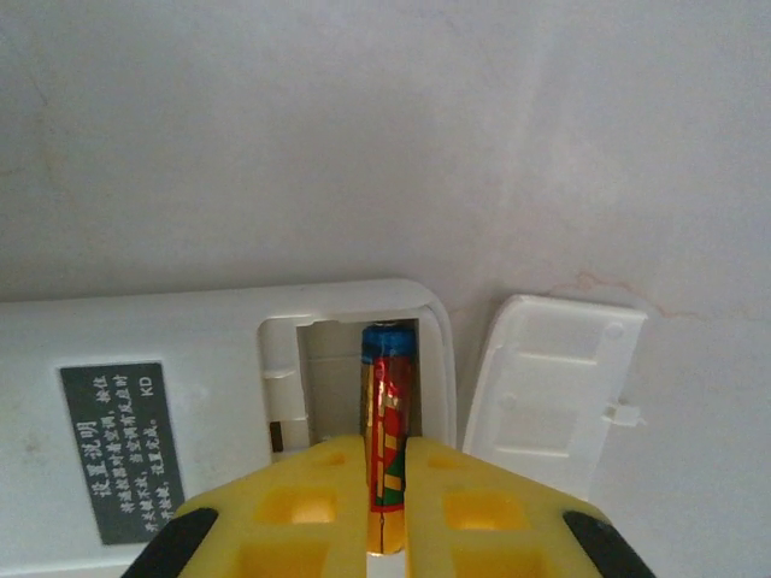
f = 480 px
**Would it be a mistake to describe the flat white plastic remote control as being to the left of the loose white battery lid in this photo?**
no

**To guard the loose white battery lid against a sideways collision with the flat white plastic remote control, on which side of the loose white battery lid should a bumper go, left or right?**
left

